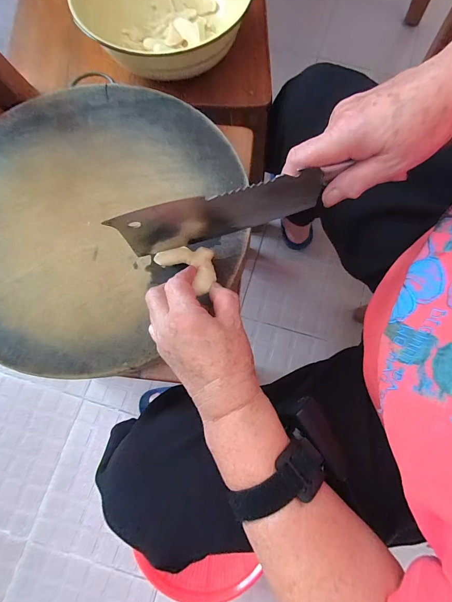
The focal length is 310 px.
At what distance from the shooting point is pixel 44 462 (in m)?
0.741

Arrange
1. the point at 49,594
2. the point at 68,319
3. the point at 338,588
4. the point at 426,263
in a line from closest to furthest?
the point at 338,588 < the point at 426,263 < the point at 68,319 < the point at 49,594

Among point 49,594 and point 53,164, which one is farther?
point 49,594

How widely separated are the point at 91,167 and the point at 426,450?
428 mm

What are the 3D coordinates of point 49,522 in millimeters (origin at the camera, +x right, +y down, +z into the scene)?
(-377, 477, 709)

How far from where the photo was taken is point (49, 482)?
2.392 feet

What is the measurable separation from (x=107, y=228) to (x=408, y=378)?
33.1 centimetres

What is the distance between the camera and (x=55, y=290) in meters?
0.348

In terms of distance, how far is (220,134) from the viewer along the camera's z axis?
37.3cm

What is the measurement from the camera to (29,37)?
506 mm

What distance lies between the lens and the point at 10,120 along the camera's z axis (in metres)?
0.397

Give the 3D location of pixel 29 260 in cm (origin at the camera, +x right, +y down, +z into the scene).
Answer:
(-21.6, -4.6, 35.7)

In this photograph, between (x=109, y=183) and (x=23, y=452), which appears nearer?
(x=109, y=183)

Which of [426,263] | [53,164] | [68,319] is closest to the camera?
[426,263]

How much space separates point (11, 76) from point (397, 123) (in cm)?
50.0

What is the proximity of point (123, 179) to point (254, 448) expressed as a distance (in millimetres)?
324

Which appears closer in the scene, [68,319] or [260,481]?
[260,481]

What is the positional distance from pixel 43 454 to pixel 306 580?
73.3cm

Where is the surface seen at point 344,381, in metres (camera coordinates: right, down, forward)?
(0.148, 0.100, 0.373)

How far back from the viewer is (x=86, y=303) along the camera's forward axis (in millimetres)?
341

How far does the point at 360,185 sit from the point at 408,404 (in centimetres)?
16.7

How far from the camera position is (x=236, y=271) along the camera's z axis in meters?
0.337

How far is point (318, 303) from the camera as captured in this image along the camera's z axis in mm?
812
